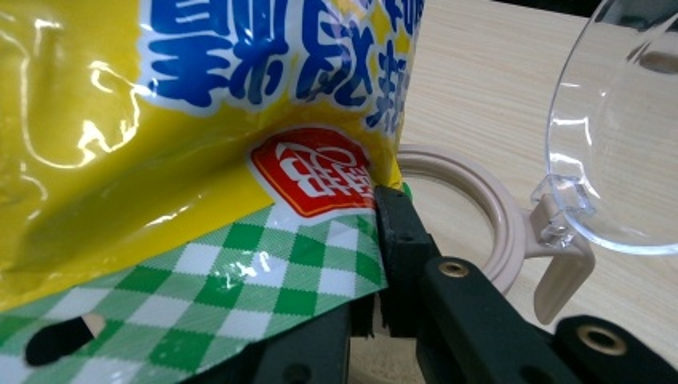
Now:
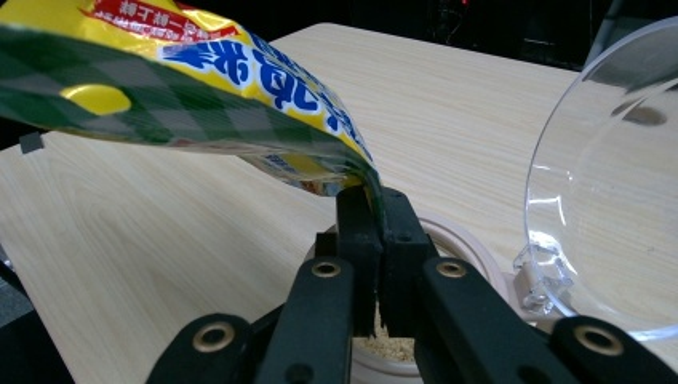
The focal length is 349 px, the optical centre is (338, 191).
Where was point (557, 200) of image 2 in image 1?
[584, 122]
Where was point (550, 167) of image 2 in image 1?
[578, 87]
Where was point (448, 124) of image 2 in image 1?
[457, 74]
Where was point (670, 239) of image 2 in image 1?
out of view
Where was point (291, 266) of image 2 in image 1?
hidden
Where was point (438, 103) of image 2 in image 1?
[448, 53]
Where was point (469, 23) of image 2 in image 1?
out of view
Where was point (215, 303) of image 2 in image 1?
hidden
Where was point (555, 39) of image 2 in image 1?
out of view
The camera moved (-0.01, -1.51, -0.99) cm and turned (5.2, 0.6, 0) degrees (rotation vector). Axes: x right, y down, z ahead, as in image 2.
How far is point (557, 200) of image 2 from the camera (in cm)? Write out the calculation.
Same point in image 1: (584, 122)
Lens distortion: small
Corrected for the turn = (584, 122) rotated by (-5.2, -0.6, 0) degrees = (575, 155)
Disparity in y = 155 − 200 = -45 px
Pixels from centre = 155 − 191 = -36 px
Depth = (focal length × move down − pixels from centre × move ahead) ÷ disparity = (349 × (-1.51) − (-36) × (-0.99)) ÷ (-45) = (-526.99 − 35.64) ÷ (-45) = -562.63 ÷ (-45) = 12.5 cm
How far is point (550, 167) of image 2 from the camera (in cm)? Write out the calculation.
Same point in image 1: (578, 87)
Lens distortion: small
Corrected for the turn = (578, 87) rotated by (-5.2, -0.6, 0) degrees = (567, 121)
Disparity in y = 121 − 167 = -46 px
Pixels from centre = 121 − 191 = -70 px
Depth = (focal length × move down − pixels from centre × move ahead) ÷ disparity = (349 × (-1.51) − (-70) × (-0.99)) ÷ (-46) = (-526.99 − 69.3) ÷ (-46) = -596.29 ÷ (-46) = 13.0 cm
